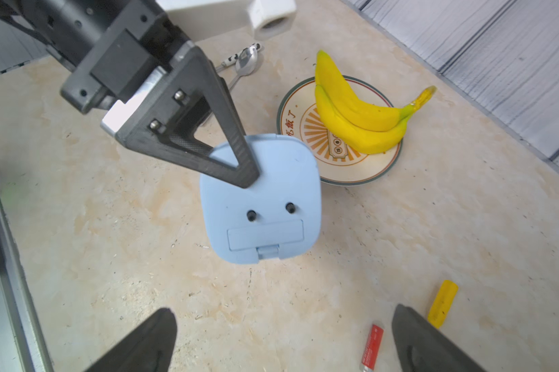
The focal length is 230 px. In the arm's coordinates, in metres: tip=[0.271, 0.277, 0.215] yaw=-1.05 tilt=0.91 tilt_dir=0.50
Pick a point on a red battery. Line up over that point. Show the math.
Red battery: pixel (369, 357)
Spot straight below the gripper: (280, 302)
Gap right in the picture ≈ 0.100 m
Gap up in the picture ≈ -0.051 m
Picture right, in the arm's axes = (cos(yaw), sin(yaw)) = (cos(-1.05), sin(-1.05)) = (0.498, -0.867)
Picture up, in the arm's axes = (-sin(yaw), cos(yaw)) = (0.867, 0.498)
Move = gap right · picture right + gap up · picture up = 0.100 · (0.498, -0.867) + (-0.051) · (0.867, 0.498) = (0.006, -0.112) m
Goal = tip + move = (0.271, 0.277) + (0.006, -0.112) = (0.277, 0.165) m
Distance to move = √(0.006² + (-0.112)²) = 0.112 m
Already lined up (within 0.02 m)? 0.112 ≥ 0.02, so no
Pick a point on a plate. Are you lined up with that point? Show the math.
Plate: pixel (347, 168)
Spot straight below the gripper: (280, 302)
Gap right in the picture ≈ 0.096 m
Gap up in the picture ≈ 0.169 m
Picture right, in the arm's axes = (cos(yaw), sin(yaw)) = (cos(-1.05), sin(-1.05)) = (0.498, -0.867)
Picture up, in the arm's axes = (-sin(yaw), cos(yaw)) = (0.867, 0.498)
Move = gap right · picture right + gap up · picture up = 0.096 · (0.498, -0.867) + 0.169 · (0.867, 0.498) = (0.194, 0.001) m
Goal = tip + move = (0.271, 0.277) + (0.194, 0.001) = (0.465, 0.278) m
Distance to move = √(0.194² + 0.001²) = 0.194 m
Lined up (within 0.02 m)? 0.194 ≥ 0.02, so no
